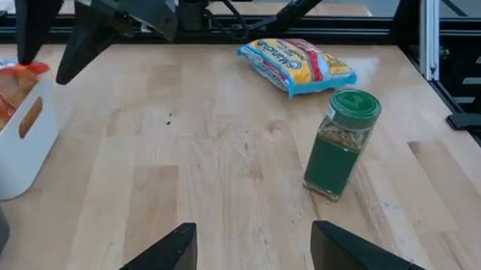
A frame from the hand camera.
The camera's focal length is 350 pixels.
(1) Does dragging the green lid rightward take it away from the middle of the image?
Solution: yes
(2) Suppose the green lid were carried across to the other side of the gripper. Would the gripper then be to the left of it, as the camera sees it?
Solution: no
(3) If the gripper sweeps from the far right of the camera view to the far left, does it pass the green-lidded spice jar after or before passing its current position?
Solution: before
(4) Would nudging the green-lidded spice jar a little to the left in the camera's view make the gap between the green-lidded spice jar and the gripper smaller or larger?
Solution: smaller
